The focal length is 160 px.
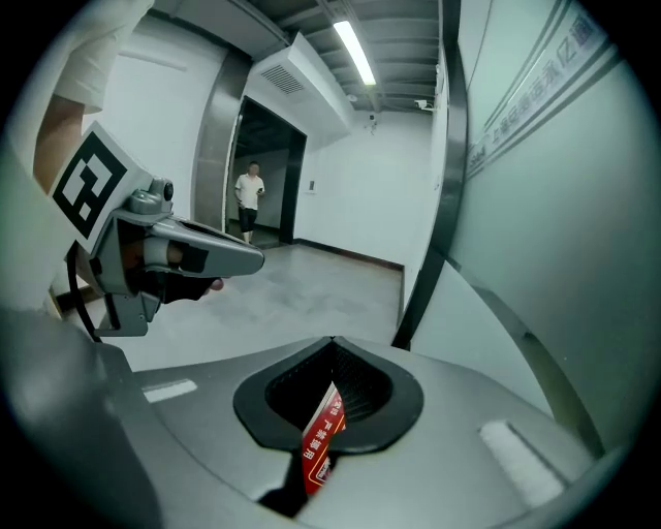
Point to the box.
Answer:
[320,439]

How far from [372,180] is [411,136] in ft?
4.084

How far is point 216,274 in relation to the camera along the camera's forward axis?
0.372 feet

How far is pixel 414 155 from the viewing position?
2.504 meters

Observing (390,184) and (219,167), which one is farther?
(390,184)

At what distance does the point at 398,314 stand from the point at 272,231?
3843 millimetres

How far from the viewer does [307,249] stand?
368.6 centimetres

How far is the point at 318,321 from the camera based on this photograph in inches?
54.17

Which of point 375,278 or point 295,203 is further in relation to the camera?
point 295,203

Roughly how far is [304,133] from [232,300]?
370.7 cm

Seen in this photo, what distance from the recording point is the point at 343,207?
3347 millimetres

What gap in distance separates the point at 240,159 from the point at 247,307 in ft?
16.756

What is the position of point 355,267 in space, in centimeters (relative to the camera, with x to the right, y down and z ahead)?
(47.9, 11.8, 303.6)

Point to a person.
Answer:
(248, 196)

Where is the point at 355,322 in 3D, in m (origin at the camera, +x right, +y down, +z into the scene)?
(0.235, 0.600, 1.436)

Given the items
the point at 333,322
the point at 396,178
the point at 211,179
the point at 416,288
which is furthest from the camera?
the point at 396,178

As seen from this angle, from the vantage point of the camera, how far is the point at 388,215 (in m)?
3.020

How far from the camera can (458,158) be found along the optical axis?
0.553 meters

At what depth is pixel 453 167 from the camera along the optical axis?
1.977ft
